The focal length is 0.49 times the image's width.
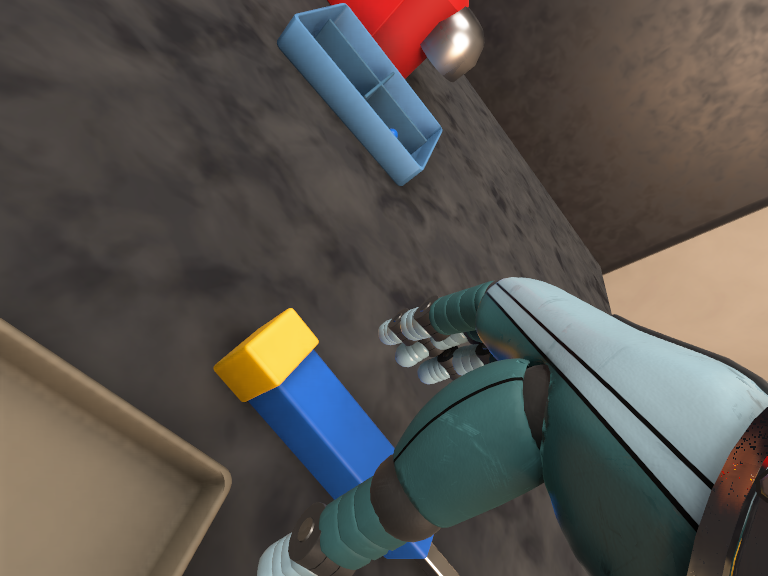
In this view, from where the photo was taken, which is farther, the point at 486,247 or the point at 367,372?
the point at 486,247

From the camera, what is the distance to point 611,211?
1.053 meters

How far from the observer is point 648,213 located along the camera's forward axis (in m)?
1.031

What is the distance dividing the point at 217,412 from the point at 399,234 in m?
0.216

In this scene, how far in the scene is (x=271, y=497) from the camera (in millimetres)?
173

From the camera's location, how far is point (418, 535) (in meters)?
0.085

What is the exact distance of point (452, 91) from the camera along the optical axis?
65.0 cm

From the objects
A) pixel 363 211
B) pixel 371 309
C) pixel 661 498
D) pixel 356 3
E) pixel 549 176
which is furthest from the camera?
pixel 549 176

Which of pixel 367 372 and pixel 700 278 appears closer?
pixel 367 372

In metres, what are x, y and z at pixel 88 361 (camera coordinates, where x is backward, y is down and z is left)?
(-0.146, 0.027, 0.110)

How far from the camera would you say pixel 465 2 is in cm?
43.2

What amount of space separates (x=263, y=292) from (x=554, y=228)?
0.682m

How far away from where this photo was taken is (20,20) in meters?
0.182

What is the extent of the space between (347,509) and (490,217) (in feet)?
1.576

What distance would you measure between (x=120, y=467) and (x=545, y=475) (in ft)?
0.465

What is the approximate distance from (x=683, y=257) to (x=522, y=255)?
1.190 metres

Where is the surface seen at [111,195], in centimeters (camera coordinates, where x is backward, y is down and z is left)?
(-17.8, -4.2, 12.3)

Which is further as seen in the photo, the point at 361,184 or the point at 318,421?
the point at 361,184

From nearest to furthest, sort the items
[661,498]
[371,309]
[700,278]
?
[661,498], [371,309], [700,278]

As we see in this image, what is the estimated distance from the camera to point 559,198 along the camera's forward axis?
106.9 centimetres

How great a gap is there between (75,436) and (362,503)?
0.107 metres

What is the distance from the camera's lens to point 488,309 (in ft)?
0.353

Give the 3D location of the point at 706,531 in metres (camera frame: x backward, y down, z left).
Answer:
(-0.043, 0.027, -0.035)
